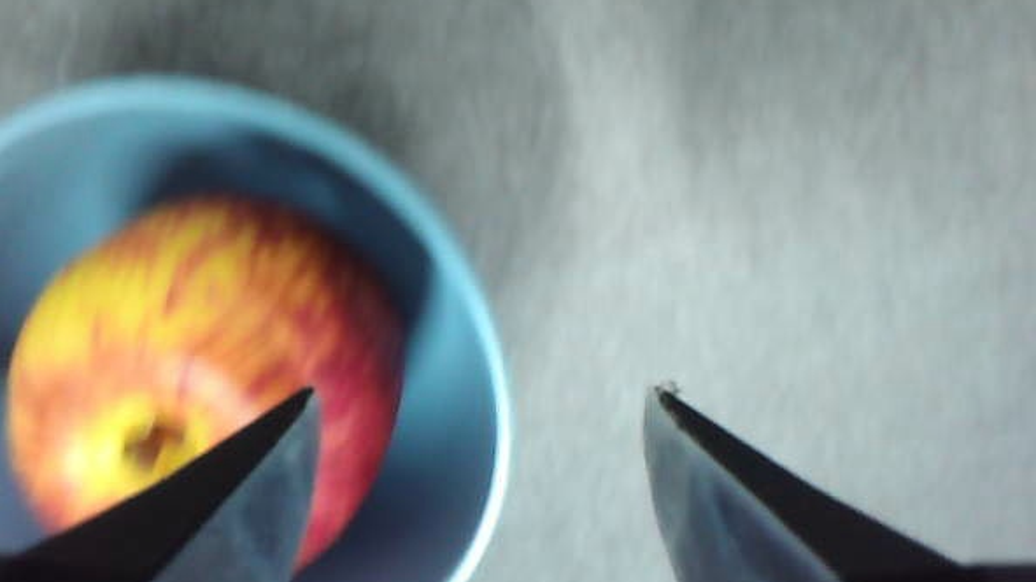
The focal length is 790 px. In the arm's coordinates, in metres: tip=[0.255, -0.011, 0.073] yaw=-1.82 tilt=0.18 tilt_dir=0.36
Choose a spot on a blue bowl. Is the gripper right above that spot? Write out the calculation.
Blue bowl: pixel (440, 258)
Spot straight below the gripper: (504, 342)
Gap right in the picture: about -0.014 m
Gap up in the picture: about 0.017 m
Picture right, in the arm's axes = (cos(yaw), sin(yaw)) = (cos(-1.82), sin(-1.82)) = (-0.247, -0.969)
Picture up, in the arm's axes = (-sin(yaw), cos(yaw)) = (0.969, -0.247)
Move = gap right * picture right + gap up * picture up = -0.014 * (-0.247, -0.969) + 0.017 * (0.969, -0.247) = (0.020, 0.009) m
Goal = tip + move = (0.255, -0.011) + (0.020, 0.009) = (0.275, -0.002) m
Distance to move = sqrt(0.020^2 + 0.009^2) = 0.022 m
Lined up (within 0.02 m)? 0.022 >= 0.02, so no
